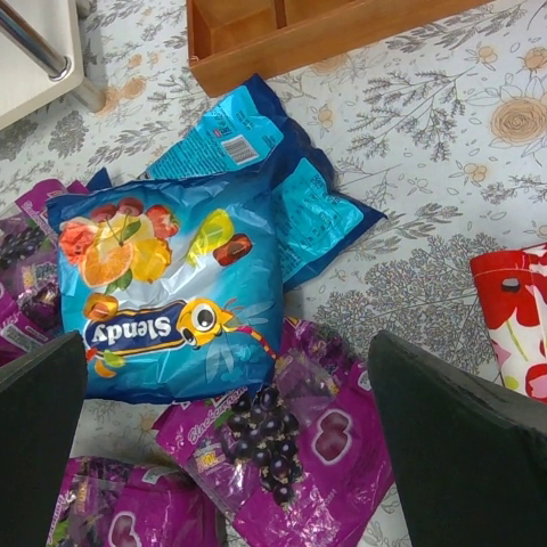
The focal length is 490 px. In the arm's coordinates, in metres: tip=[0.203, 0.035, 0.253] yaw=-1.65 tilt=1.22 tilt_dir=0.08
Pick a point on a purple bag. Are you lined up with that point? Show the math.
Purple bag: pixel (279, 450)
Going straight down, the gripper lands at: (355, 391)
Gap right in the image ≈ -0.047 m
Gap up in the image ≈ -0.037 m
Image right, in the arm's axes = (cos(yaw), sin(yaw)) = (cos(-1.65), sin(-1.65)) = (-0.079, -0.997)
Image up, in the arm's axes = (-sin(yaw), cos(yaw)) = (0.997, -0.079)
Move = gap right * image right + gap up * image up = -0.047 * (-0.079, -0.997) + (-0.037) * (0.997, -0.079) = (-0.033, 0.050) m
Target = tip + move = (0.203, 0.035) + (-0.033, 0.050) = (0.170, 0.085) m
Distance to move = sqrt((-0.033)^2 + 0.050^2) = 0.060 m
Lined up (within 0.02 m)? 0.060 >= 0.02, so no
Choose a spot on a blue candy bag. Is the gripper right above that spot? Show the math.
Blue candy bag: pixel (172, 301)
Going straight down, the gripper lands at: (355, 391)
Gap right in the image ≈ -0.115 m
Gap up in the image ≈ 0.065 m
Image right, in the arm's axes = (cos(yaw), sin(yaw)) = (cos(-1.65), sin(-1.65)) = (-0.079, -0.997)
Image up, in the arm's axes = (-sin(yaw), cos(yaw)) = (0.997, -0.079)
Move = gap right * image right + gap up * image up = -0.115 * (-0.079, -0.997) + 0.065 * (0.997, -0.079) = (0.074, 0.110) m
Target = tip + move = (0.203, 0.035) + (0.074, 0.110) = (0.277, 0.145) m
Distance to move = sqrt(0.074^2 + 0.110^2) = 0.133 m
Lined up (within 0.02 m)? 0.133 >= 0.02, so no
